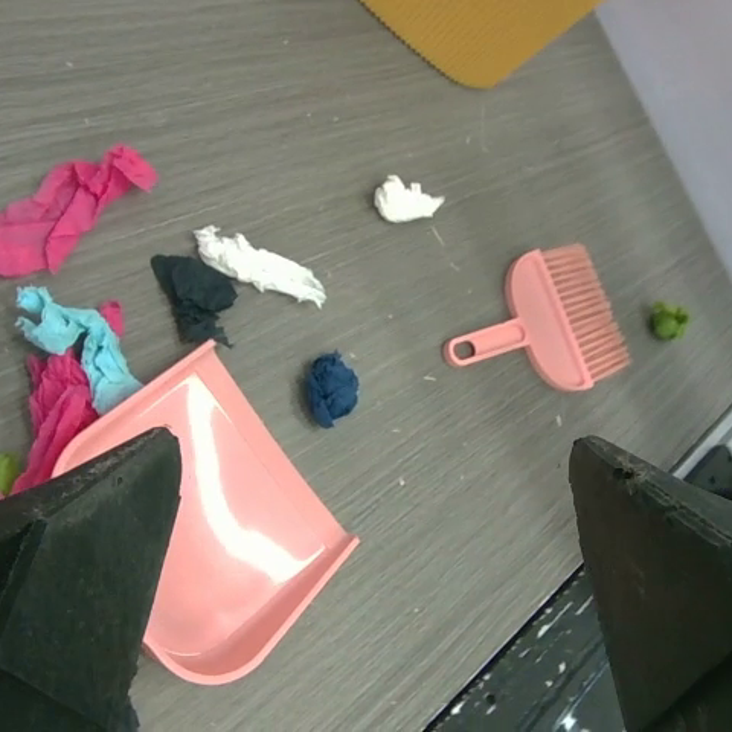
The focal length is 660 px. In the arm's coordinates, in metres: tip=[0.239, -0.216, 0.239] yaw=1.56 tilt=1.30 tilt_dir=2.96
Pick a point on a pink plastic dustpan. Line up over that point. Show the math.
Pink plastic dustpan: at (261, 545)
Where the gripper would land: (142, 546)
Error right in the picture ≈ 0.062 m
Error up in the picture ≈ 0.006 m
Picture right, in the arm's axes = (cos(yaw), sin(yaw)) = (cos(1.56), sin(1.56)) = (0.011, 1.000)
Picture up, in the arm's axes = (-sin(yaw), cos(yaw)) = (-1.000, 0.011)
Move = error right × picture right + error up × picture up = 0.062 × (0.011, 1.000) + 0.006 × (-1.000, 0.011) = (-0.005, 0.062) m
New position = tip + move = (0.239, -0.216) + (-0.005, 0.062) = (0.234, -0.154) m
Length of the move = √((-0.005)² + 0.062²) = 0.062 m
Lined up before the move (within 0.02 m)? 0.062 ≥ 0.02, so no
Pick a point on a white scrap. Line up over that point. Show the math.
White scrap: at (252, 266)
Where the gripper would land: (142, 546)
Error right in the picture ≈ 0.036 m
Error up in the picture ≈ 0.160 m
Picture right, in the arm's axes = (cos(yaw), sin(yaw)) = (cos(1.56), sin(1.56)) = (0.011, 1.000)
Picture up, in the arm's axes = (-sin(yaw), cos(yaw)) = (-1.000, 0.011)
Move = error right × picture right + error up × picture up = 0.036 × (0.011, 1.000) + 0.160 × (-1.000, 0.011) = (-0.160, 0.038) m
New position = tip + move = (0.239, -0.216) + (-0.160, 0.038) = (0.079, -0.178) m
Length of the move = √((-0.160)² + 0.038²) = 0.164 m
Lined up before the move (within 0.02 m)? 0.164 ≥ 0.02, so no
